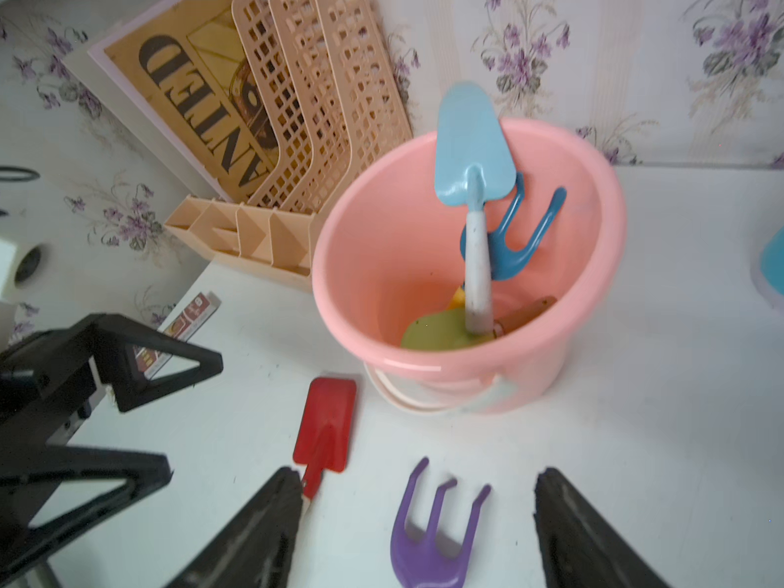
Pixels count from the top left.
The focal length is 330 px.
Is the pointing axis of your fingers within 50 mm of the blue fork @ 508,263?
nope
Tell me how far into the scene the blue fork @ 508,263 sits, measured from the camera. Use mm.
Roughly 305 mm.
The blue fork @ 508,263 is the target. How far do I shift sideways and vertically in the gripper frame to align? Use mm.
Right: 87 mm and down: 24 mm.
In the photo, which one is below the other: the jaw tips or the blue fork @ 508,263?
The jaw tips.
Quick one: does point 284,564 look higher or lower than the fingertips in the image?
Lower.
